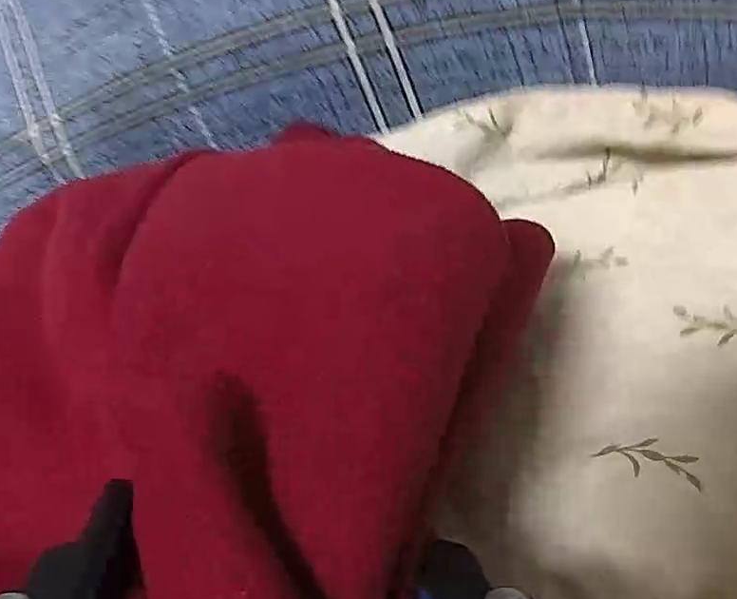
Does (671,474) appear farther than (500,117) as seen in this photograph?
No

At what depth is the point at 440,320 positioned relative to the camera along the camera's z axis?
109 millimetres

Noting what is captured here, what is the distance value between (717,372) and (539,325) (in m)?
0.06

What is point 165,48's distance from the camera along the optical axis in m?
0.22

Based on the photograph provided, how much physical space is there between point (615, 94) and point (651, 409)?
0.12 metres

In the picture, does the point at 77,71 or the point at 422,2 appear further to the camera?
the point at 77,71

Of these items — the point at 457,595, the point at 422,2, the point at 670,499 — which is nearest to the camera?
the point at 457,595

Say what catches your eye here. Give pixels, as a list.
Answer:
- red garment (240, 338)

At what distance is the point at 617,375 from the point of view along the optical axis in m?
0.14

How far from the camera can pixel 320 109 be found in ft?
0.73

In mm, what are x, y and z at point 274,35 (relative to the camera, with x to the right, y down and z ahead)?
(-32, -103, 210)

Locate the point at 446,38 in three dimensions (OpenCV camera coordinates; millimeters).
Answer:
(32, -95, 200)

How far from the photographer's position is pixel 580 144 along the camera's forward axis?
20.3 centimetres

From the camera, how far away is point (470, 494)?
0.14m

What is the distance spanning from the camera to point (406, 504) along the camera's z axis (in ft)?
0.31

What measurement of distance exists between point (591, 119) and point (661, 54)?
0.128 feet

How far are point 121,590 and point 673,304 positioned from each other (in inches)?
6.06

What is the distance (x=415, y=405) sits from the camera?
102 mm
